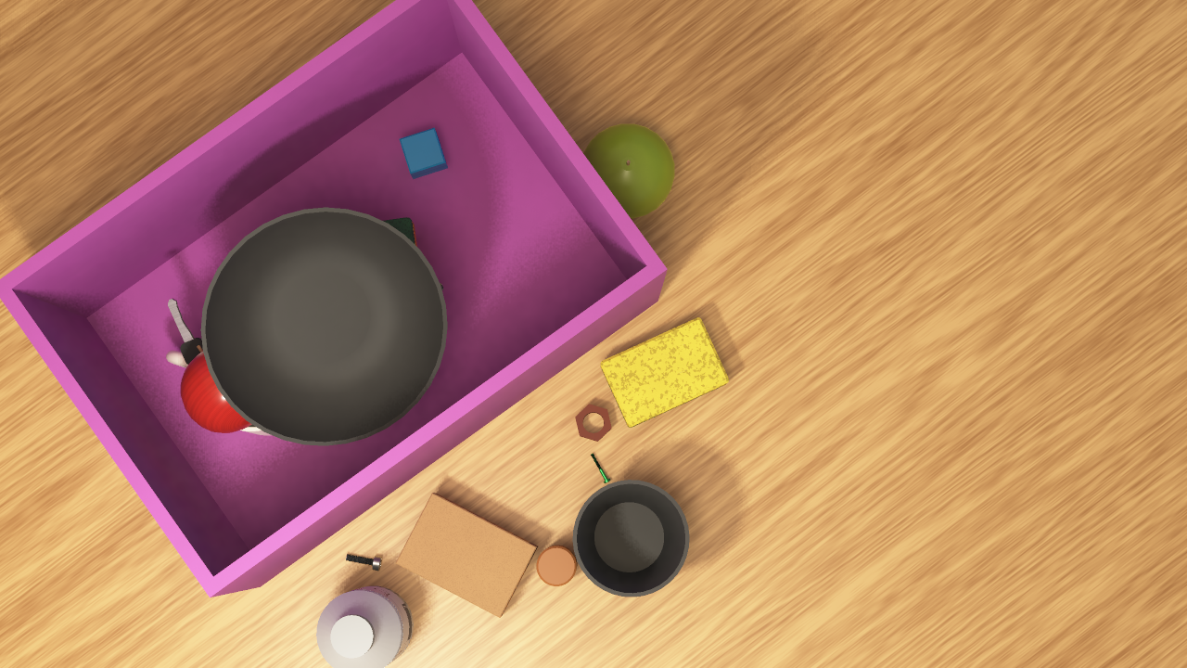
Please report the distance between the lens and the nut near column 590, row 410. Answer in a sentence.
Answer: Its depth is about 1.67 meters.
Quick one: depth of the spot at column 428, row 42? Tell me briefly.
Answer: 1.60 meters or so.
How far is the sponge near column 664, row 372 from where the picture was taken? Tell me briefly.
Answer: Maybe 1.65 meters.
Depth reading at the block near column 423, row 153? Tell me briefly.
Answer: Roughly 1.67 meters.
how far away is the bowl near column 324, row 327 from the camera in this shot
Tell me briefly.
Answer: About 1.56 meters.
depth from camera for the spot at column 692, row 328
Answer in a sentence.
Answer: It's roughly 1.66 meters from the lens.
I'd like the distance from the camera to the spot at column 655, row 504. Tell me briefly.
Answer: Depth: 1.64 meters.
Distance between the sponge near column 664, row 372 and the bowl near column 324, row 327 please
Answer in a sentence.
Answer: I'd say 0.27 meters.
